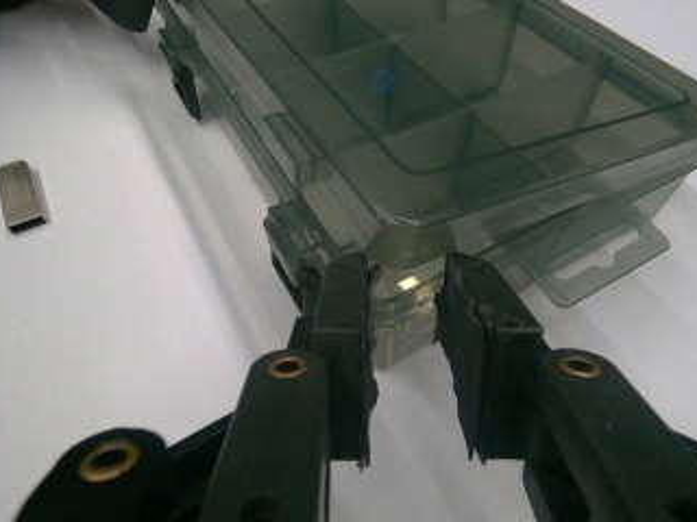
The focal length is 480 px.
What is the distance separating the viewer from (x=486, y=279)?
8.6 centimetres

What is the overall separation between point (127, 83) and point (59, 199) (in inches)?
3.07

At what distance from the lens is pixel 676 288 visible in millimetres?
159

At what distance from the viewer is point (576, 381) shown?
6.4 centimetres

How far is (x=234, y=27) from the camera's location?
17.2 centimetres

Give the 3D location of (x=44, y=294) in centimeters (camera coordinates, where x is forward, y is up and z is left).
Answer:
(16.3, -1.1, 10.2)

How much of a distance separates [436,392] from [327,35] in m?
0.152

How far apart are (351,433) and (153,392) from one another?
0.091 metres

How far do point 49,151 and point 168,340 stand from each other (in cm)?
11.6

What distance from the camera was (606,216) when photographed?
0.133m

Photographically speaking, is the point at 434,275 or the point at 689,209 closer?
the point at 434,275

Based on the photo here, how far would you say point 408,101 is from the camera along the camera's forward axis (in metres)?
0.174

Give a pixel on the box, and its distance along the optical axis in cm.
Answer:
(473, 120), 14.8 cm

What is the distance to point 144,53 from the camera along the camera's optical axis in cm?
25.2

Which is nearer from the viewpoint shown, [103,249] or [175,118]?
[103,249]

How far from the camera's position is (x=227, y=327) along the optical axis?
0.504 feet

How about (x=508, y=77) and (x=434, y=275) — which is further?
(x=508, y=77)

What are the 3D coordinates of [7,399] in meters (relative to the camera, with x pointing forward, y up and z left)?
(0.141, -0.040, 0.099)
